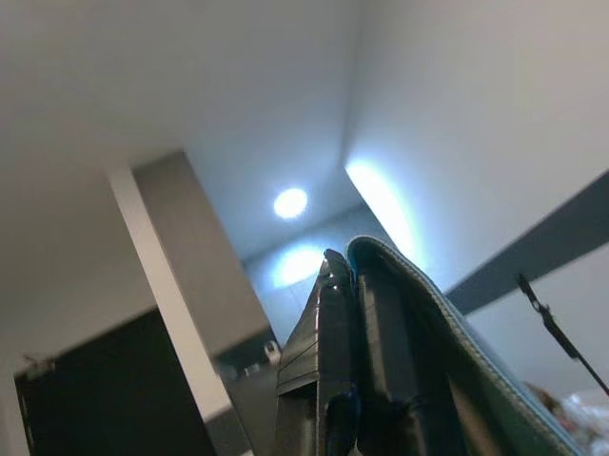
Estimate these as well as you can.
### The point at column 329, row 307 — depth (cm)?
Roughly 7.5 centimetres from the viewpoint.

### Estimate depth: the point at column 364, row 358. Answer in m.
Estimated at 0.067 metres.

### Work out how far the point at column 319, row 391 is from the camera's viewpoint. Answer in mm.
The camera is 62 millimetres from the point at column 319, row 391.

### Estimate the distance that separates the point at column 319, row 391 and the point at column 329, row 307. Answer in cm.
Approximately 1.7 centimetres.

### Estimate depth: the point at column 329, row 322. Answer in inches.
Approximately 2.8 inches.

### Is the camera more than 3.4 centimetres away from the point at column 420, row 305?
Yes.

